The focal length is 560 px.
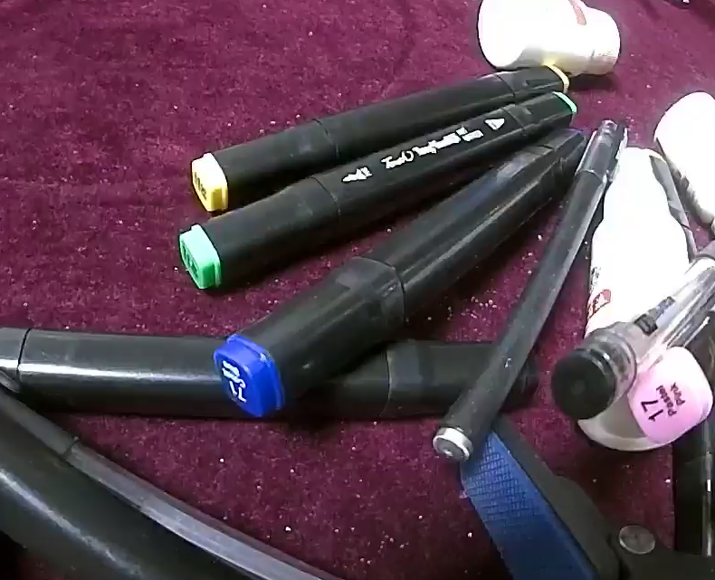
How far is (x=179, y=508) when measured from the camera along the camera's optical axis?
0.084 m

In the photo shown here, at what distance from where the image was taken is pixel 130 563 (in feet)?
0.222

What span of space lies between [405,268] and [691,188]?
0.133m

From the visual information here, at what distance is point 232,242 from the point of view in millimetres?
120

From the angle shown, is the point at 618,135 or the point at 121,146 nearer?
the point at 121,146

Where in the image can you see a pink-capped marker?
(672, 404)

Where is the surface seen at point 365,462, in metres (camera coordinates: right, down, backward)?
(0.003, 0.036, -0.113)

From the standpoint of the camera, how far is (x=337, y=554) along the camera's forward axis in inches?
4.01

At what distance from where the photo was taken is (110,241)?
13.0cm

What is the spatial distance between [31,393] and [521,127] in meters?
0.152

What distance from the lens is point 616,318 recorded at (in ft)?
0.388

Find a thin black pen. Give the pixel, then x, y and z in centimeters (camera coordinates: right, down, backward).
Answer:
(540, 299), at (4.4, 0.2, -12.7)

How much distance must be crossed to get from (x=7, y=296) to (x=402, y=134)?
0.372ft

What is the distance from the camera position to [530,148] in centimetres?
16.1

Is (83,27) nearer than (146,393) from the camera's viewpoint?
No

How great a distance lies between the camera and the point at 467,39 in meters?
0.216

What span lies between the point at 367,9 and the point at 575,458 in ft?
0.613

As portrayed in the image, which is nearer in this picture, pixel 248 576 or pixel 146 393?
pixel 248 576

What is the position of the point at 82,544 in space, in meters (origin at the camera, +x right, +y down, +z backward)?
(-0.037, 0.037, -0.067)

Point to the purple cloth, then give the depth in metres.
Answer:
(89,46), 0.173 metres
